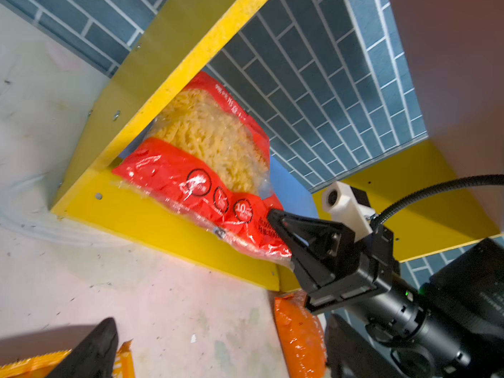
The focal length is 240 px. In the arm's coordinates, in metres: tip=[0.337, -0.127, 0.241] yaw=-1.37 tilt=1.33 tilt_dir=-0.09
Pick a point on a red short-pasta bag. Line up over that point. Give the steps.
Red short-pasta bag: pixel (198, 165)
Going straight down, the gripper lands at: (26, 375)
Error right in the image ≈ 0.023 m
Error up in the image ≈ 0.130 m
Image right, in the arm's axes = (cos(yaw), sin(yaw)) = (cos(-1.37), sin(-1.37)) = (0.199, -0.980)
Image up, in the arm's axes = (-sin(yaw), cos(yaw)) = (0.980, 0.199)
Move = error right × image right + error up × image up = 0.023 × (0.199, -0.980) + 0.130 × (0.980, 0.199) = (0.132, 0.003) m
New position = tip + move = (0.337, -0.127) + (0.132, 0.003) = (0.469, -0.124) m
Length of the move = √(0.132² + 0.003²) = 0.132 m
Lined up to begin with (within 0.02 m)? 0.132 ≥ 0.02, so no
